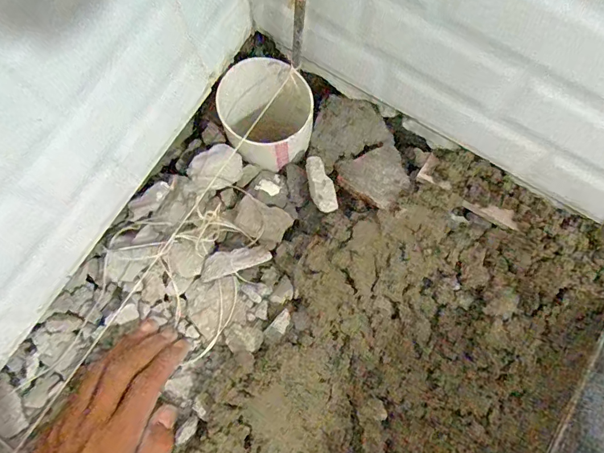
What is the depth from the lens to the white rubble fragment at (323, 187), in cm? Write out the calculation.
Opposite edges: (313, 155), (327, 213)
Real span across the view ≈ 5.6 cm
Span in the image = √((327 − 313)² + (213 − 155)²) = 60 px
Focal length ≈ 450 px
Depth = focal length × real span ÷ span in the image = 450 × 5.6 ÷ 60 = 42.0 cm
